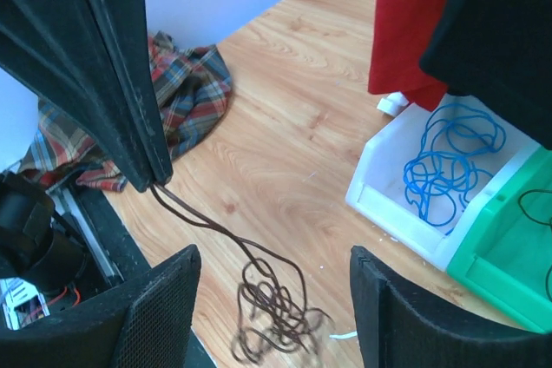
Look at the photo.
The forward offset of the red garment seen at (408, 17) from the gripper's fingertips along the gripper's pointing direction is 8 in.
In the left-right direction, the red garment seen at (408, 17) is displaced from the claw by 4 in right.
